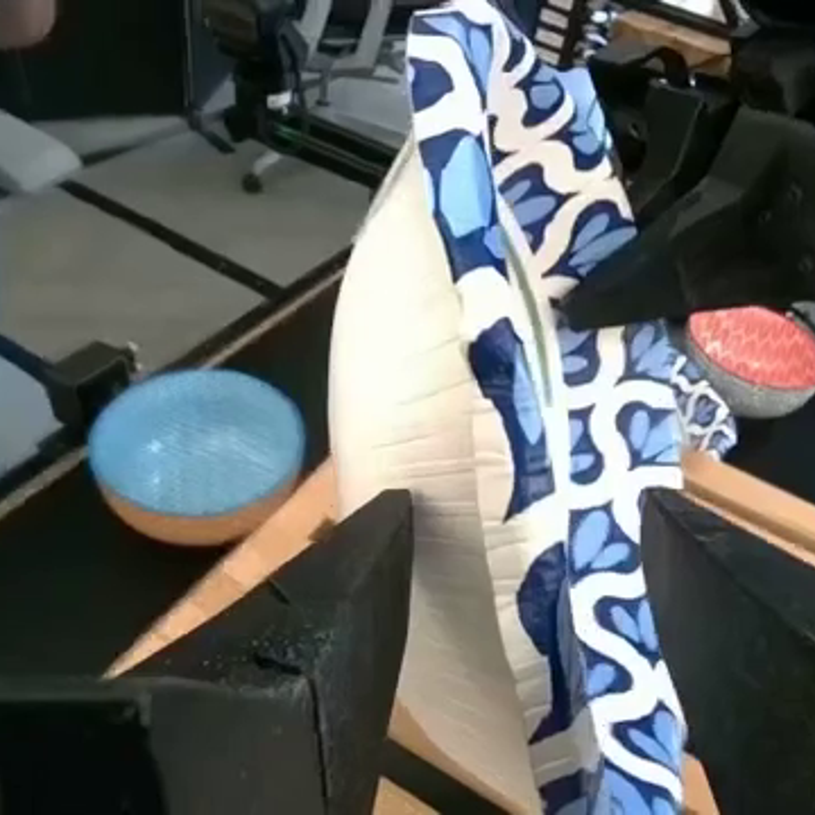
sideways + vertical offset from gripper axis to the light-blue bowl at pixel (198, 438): left: 7.3in / down: 5.0in
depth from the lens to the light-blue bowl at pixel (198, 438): 18.2in
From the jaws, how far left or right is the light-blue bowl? left: 7.3in
